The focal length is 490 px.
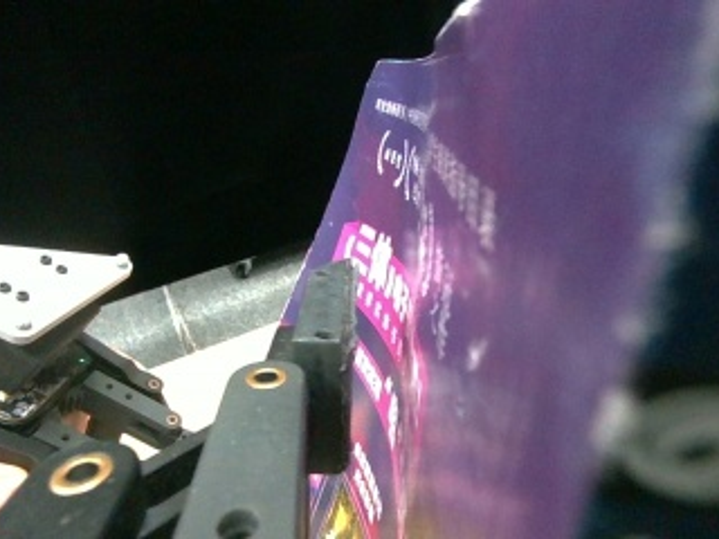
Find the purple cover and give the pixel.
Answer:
(511,279)

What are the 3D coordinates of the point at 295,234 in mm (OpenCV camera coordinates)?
(-202, -110, 1544)

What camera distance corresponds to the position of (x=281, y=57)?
1217 millimetres

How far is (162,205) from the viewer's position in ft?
4.174

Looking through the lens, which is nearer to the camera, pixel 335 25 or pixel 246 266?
pixel 335 25

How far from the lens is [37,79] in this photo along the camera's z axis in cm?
99.3

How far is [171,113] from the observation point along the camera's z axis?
1.158 metres

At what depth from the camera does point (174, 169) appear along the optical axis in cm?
123.7

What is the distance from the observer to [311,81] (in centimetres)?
129.1

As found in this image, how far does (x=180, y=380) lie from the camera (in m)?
0.407

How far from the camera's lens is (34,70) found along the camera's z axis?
983 mm

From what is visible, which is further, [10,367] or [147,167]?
[147,167]

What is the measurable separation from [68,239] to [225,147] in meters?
0.449

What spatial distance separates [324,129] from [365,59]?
0.216 meters

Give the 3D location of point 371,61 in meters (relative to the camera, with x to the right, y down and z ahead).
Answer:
(0.034, -0.573, 1.342)

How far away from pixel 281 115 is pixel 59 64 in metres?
0.513

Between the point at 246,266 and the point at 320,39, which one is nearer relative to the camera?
the point at 320,39

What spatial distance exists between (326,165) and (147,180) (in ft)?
1.654
